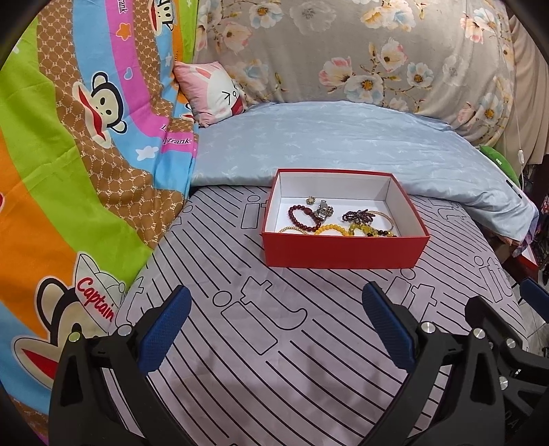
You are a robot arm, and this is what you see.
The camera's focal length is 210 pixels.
The floral cloth @ <343, 51>: less than 450 millimeters from camera?

No.

What's the z-distance of the striped bed sheet @ <274, 360> from the camera? [mm] Roughly is fine.

194 millimeters.

Which has more distance from the camera: the blue quilt @ <343, 144> or the red box @ <343, 252>?

The blue quilt.

